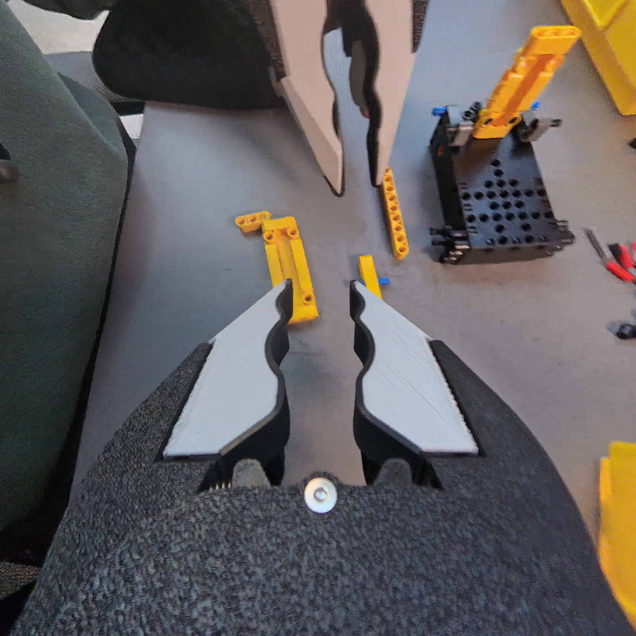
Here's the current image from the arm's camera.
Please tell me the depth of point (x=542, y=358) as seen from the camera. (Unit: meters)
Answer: The depth is 0.173 meters.
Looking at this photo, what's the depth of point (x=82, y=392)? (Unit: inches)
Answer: Maybe 7.0 inches.
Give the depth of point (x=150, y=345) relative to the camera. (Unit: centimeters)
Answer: The camera is 18.0 centimeters from point (x=150, y=345).
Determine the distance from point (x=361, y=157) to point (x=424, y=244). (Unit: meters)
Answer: The distance is about 0.085 meters.
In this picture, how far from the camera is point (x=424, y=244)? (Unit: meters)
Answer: Looks like 0.195 meters.
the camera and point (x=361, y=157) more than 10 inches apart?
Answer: No.
